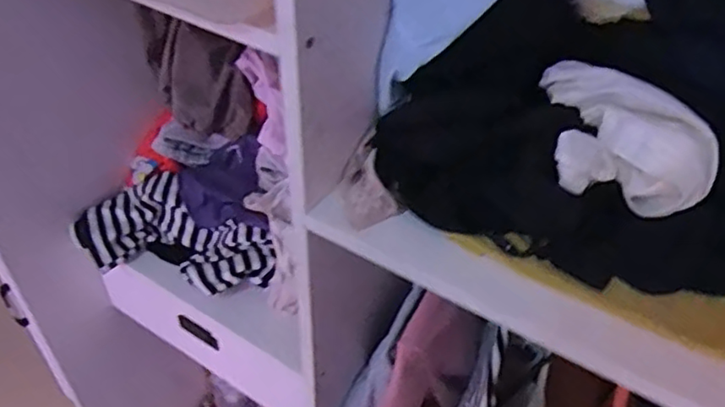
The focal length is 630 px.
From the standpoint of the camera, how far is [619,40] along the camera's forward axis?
1.814 ft

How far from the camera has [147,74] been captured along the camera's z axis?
0.799 m

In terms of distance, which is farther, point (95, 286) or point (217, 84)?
point (95, 286)

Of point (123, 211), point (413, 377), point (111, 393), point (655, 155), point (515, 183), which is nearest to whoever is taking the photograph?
point (655, 155)

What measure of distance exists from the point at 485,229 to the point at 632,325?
12.9cm

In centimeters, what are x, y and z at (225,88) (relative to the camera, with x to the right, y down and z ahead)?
(-17.4, -14.6, 79.2)

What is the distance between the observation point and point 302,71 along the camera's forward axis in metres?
0.458

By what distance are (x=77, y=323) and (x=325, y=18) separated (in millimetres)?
1228

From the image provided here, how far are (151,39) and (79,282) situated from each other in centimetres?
73.9

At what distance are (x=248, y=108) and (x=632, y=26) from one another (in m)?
0.476

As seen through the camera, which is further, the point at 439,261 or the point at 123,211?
the point at 123,211

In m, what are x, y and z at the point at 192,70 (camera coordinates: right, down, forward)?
(-0.216, -0.169, 0.794)

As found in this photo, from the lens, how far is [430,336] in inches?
29.03

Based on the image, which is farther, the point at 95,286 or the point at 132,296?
the point at 95,286

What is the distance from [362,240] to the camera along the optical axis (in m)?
0.541

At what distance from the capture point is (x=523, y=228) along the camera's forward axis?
50.6 cm

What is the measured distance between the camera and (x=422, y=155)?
51.8 centimetres

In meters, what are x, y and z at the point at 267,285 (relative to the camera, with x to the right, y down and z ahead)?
(-0.126, 0.109, 0.831)

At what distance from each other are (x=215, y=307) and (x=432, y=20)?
601mm

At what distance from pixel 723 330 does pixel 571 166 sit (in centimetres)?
15.8

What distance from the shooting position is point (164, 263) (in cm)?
87.1

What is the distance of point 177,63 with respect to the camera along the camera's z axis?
2.546 feet

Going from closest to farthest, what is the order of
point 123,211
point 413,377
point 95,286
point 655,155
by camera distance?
point 655,155, point 413,377, point 123,211, point 95,286
